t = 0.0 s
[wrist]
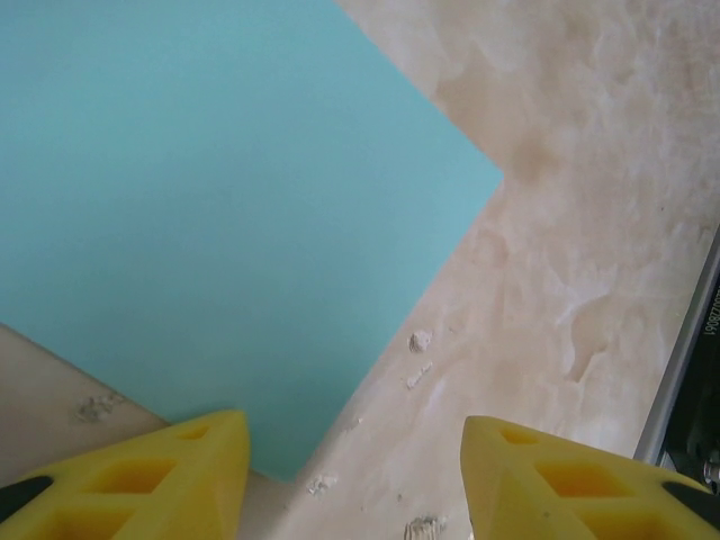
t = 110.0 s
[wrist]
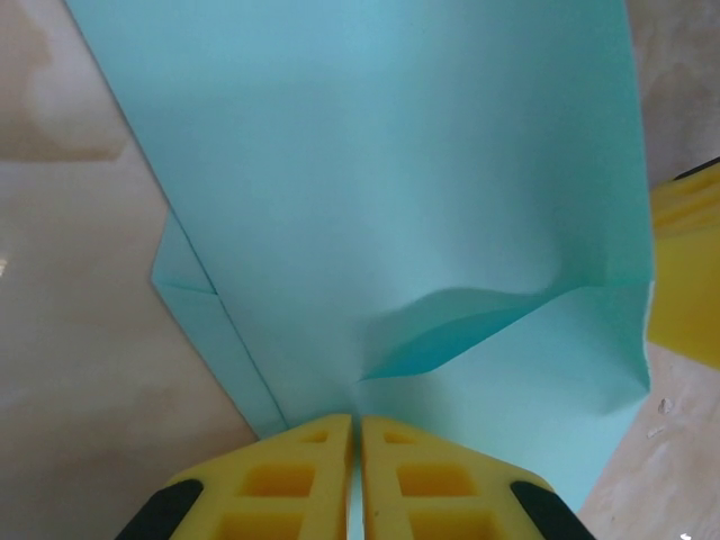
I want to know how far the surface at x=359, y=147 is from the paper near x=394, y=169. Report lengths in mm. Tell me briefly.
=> About 9 mm.
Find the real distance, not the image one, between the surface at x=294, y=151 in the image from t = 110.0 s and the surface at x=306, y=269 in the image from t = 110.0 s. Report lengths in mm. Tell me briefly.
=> Approximately 22 mm.
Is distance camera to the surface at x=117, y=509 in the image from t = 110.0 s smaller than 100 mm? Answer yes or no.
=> Yes.
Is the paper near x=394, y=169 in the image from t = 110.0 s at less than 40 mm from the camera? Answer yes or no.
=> No.
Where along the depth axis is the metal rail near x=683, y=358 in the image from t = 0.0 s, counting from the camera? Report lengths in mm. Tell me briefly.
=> It's about 248 mm away.
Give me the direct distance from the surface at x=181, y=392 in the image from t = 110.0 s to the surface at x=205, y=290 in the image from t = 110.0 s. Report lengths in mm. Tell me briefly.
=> ~19 mm
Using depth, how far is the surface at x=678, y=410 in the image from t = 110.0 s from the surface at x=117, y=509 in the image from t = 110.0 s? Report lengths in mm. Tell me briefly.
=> Roughly 186 mm in a straight line.
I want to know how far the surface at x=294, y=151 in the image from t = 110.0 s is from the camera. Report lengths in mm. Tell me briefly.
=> 81 mm or so.
